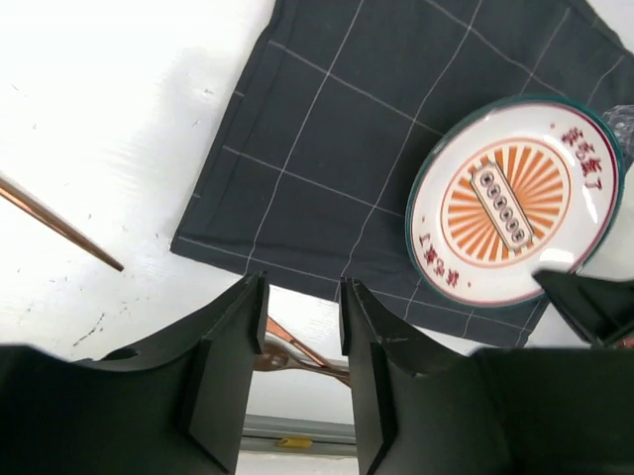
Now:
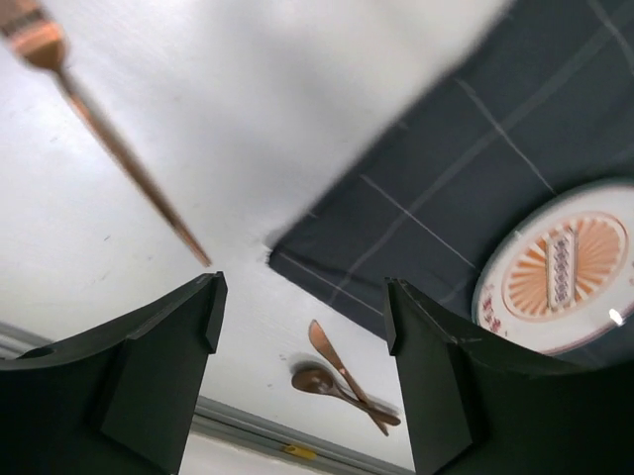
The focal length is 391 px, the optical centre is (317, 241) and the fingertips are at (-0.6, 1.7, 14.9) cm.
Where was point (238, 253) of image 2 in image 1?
[145, 251]
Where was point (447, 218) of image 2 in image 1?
[321, 165]
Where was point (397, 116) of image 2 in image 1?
[231, 87]
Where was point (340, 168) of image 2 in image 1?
[202, 147]
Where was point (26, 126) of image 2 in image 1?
out of view
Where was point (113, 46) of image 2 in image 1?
out of view
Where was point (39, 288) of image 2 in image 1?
out of view
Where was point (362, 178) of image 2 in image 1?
[227, 150]
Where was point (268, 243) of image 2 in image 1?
[167, 233]
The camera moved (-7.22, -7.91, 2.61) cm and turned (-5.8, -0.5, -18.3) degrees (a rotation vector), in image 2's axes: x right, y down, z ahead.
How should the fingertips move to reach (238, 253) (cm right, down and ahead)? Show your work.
Same point in image 1: (145, 251)
Lens distortion: small
Corrected for the turn = (145, 251) rotated by (5.8, 0.5, 18.3) degrees = (159, 158)
Parallax in y = 158 - 253 = -95 px
Pixels from centre = 158 - 241 = -83 px
Depth = (focal length * move down - pixels from centre * move ahead) / parallax = (391 * (-7.91) - (-83) * 2.61) / (-95) = (-3092.81 - (-216.63)) / (-95) = -2876.18 / (-95) = 30.3 cm
Right of the camera = (x - centre x) * depth / focal length = (238 - 317) * 30.3 / 391 = -6.1 cm
Down from the camera = (y - centre y) * depth / focal length = (253 - 241) * 30.3 / 391 = 0.9 cm
Offset = (right, down, depth) - fingertips = (-6.1, 0.9, 30.3) - (-0.6, 1.7, 14.9) = (-5.5, -0.8, 15.4) cm
Between the fingers? no
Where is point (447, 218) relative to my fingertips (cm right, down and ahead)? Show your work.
Same point in image 1: (321, 165)
Lens distortion: small
Corrected for the turn = (321, 165) rotated by (5.8, 0.5, 18.3) degrees = (355, 129)
Parallax in x = 355 - 447 = -92 px
Pixels from centre = 355 - 317 = 38 px
Depth = (focal length * move right - pixels from centre * move ahead) / parallax = (391 * (-7.22) - 38 * 2.61) / (-92) = (-2823.02 - 99.18) / (-92) = -2922.2 / (-92) = 31.8 cm
Right of the camera = (x - centre x) * depth / focal length = (447 - 317) * 31.8 / 391 = 10.6 cm
Down from the camera = (y - centre y) * depth / focal length = (218 - 241) * 31.8 / 391 = -1.9 cm
Offset = (right, down, depth) - fingertips = (10.6, -1.9, 31.8) - (-0.6, 1.7, 14.9) = (11.2, -3.6, 16.9) cm
Between the fingers? no
